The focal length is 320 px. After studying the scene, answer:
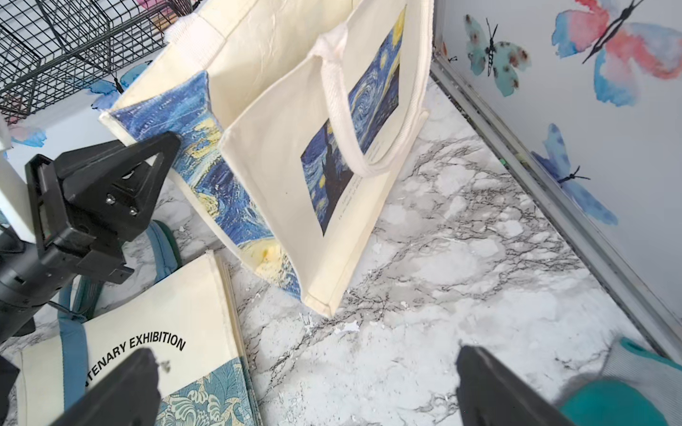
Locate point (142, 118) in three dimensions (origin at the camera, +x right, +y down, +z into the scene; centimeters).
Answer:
(-14.3, -6.4, 21.0)

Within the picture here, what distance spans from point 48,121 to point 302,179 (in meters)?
0.538

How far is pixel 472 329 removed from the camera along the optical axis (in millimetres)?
424

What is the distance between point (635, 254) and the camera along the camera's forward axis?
452mm

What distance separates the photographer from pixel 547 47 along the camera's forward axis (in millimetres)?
423

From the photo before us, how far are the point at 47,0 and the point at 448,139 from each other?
59.7 cm

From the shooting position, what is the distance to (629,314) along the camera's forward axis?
16.29 inches

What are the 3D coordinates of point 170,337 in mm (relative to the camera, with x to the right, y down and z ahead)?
(-248, 167, 449)

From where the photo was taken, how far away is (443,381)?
0.407 m

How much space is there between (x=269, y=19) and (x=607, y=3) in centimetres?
33.2

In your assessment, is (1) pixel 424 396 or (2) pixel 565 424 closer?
(2) pixel 565 424

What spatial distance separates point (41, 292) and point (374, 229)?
386 mm

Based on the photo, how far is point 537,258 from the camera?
0.445m

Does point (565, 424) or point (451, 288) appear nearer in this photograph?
point (565, 424)

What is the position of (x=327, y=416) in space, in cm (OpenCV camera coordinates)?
(-2.0, 22.7, 40.6)

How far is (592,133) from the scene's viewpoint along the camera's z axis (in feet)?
1.397

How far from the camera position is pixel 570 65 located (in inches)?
16.01

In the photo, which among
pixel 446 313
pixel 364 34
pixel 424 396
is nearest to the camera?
pixel 364 34

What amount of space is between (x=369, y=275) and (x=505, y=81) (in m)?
0.351

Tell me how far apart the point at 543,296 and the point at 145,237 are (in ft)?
1.990

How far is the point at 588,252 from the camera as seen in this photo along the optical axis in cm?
44.6

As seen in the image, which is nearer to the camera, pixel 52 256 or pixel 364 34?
pixel 52 256

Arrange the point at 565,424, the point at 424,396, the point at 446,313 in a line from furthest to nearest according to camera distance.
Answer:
the point at 446,313 > the point at 424,396 > the point at 565,424
